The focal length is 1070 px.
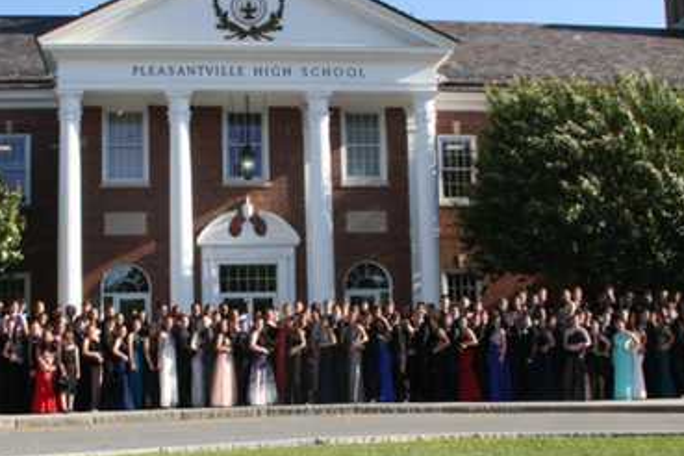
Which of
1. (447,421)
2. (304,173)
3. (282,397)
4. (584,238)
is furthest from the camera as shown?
(304,173)

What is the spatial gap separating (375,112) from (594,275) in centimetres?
790

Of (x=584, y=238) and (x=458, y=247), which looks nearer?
(x=584, y=238)

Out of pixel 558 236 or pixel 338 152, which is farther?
pixel 338 152

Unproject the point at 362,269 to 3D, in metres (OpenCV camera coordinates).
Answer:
(0.53, 1.11, 28.33)

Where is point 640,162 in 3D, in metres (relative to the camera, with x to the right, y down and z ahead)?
(6.49, -1.41, 23.78)

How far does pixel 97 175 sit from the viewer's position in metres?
27.7

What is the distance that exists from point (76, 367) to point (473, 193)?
11056 mm

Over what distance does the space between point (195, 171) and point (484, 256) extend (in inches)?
307

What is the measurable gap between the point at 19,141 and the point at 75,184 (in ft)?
10.7

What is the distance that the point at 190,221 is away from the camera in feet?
86.1

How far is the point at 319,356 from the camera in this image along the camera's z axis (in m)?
19.9

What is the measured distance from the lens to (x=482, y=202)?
2546 cm

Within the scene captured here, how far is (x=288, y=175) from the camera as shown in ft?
93.1

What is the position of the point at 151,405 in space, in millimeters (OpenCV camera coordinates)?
(-3533, 3270, 19553)

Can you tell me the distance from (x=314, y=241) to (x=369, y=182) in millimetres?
3085

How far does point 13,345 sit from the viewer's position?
18.7m

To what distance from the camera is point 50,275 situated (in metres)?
27.8

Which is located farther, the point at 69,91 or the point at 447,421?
the point at 69,91

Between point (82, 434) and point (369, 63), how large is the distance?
15263mm

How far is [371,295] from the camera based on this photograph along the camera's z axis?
28.2 meters

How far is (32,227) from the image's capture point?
27.8m

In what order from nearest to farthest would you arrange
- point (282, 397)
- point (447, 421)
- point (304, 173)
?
point (447, 421) < point (282, 397) < point (304, 173)
